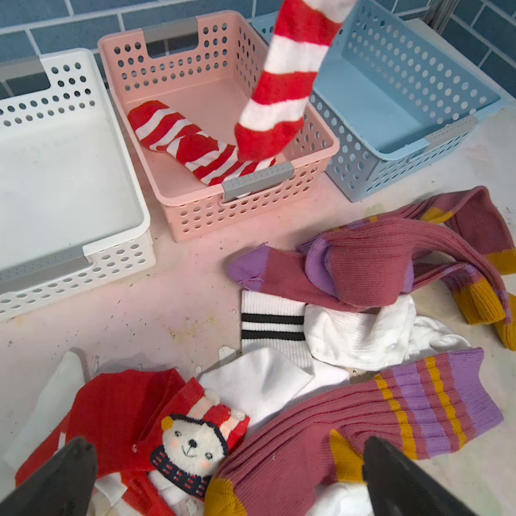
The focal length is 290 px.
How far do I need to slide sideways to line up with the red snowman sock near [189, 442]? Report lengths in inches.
1.3 in to the left
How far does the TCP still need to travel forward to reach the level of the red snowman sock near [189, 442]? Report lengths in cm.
9.6 cm
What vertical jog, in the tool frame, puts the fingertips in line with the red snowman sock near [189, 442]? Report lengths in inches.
5.5 in down
